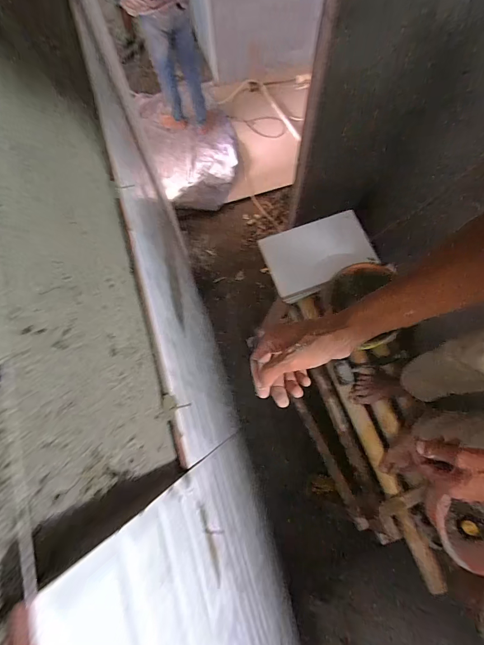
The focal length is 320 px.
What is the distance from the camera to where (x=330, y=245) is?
124.6 centimetres

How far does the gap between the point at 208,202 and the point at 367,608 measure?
2.259 m

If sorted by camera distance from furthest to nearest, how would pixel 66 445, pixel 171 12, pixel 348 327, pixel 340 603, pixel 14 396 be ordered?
pixel 171 12 > pixel 340 603 > pixel 348 327 > pixel 66 445 > pixel 14 396

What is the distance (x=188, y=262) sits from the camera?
2173 mm

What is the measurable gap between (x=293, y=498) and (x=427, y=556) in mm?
466

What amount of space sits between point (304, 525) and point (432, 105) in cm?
147.2

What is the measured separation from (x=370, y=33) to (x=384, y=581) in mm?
1747

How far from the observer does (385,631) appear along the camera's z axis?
104.9cm

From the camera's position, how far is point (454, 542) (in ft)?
3.023

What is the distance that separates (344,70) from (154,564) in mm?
1321

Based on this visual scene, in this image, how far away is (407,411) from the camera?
3.530 ft

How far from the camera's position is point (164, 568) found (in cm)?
19.0

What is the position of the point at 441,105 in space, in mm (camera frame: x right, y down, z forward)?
(568, -617, 921)

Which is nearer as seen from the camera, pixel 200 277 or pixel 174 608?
pixel 174 608

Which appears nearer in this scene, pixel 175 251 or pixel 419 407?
pixel 419 407

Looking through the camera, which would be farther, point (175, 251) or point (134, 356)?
point (175, 251)

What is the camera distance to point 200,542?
28.8cm

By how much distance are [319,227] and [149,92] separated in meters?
1.948

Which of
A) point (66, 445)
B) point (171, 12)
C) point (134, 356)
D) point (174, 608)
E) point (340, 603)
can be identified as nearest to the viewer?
point (66, 445)

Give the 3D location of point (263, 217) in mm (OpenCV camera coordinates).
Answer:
(156, -763, 2362)

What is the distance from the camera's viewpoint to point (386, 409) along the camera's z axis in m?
1.126

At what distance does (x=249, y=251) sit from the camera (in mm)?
2329

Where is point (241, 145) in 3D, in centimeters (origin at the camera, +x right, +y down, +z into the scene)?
(-0.2, -134.6, 246.6)
